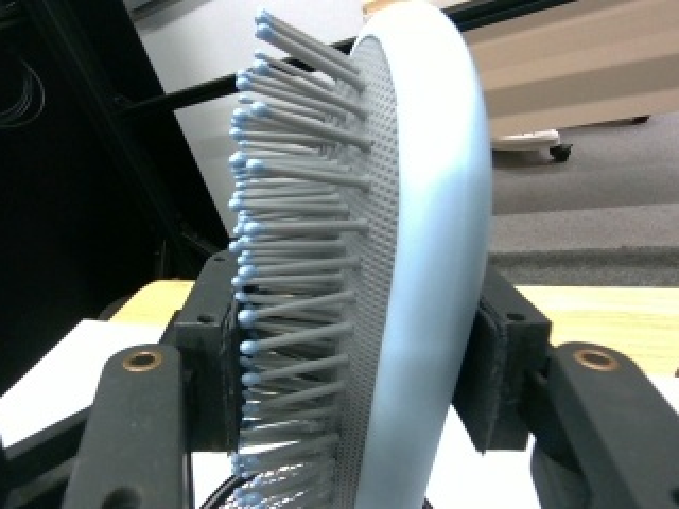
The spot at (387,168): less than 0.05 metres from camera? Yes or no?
no
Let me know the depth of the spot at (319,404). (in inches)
About 3.2 inches from the camera.
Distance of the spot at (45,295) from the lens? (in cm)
Somewhere near 123.7 centimetres.
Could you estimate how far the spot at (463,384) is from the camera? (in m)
Maybe 0.088 metres.
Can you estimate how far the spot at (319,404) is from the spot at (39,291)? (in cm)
Roughly 141.8 centimetres.
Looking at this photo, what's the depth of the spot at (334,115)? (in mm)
I'd say 81 millimetres.
